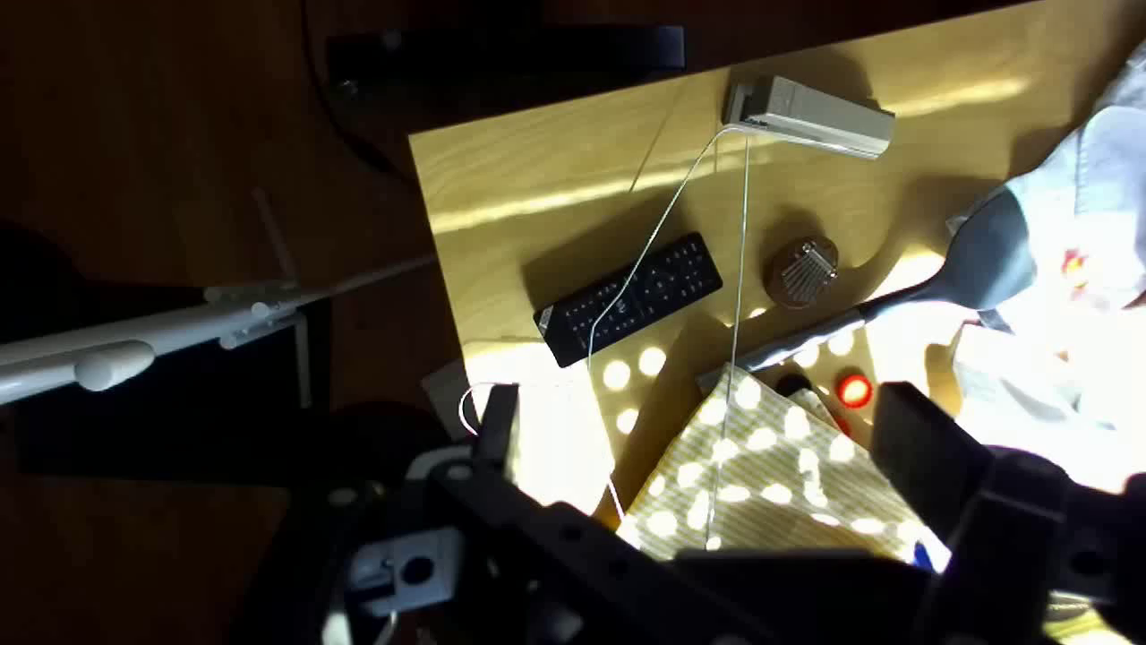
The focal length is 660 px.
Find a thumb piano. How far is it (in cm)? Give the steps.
Position in the image: (802, 270)
Edge pixels: (769, 296), (835, 246)
Apparent span = √((835 − 769)² + (296 − 246)²) = 83 px
Real span ≈ 7.1 cm
Depth = focal length × real span ÷ apparent span = 660 × 7.1 ÷ 83 = 56.5 cm
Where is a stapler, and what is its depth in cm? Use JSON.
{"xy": [819, 115], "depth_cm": 52.8}
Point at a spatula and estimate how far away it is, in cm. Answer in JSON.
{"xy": [981, 259], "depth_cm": 57.4}
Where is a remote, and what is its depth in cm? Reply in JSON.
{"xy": [631, 299], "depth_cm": 55.6}
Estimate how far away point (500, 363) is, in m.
0.589
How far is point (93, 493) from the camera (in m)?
1.366
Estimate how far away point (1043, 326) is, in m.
0.604
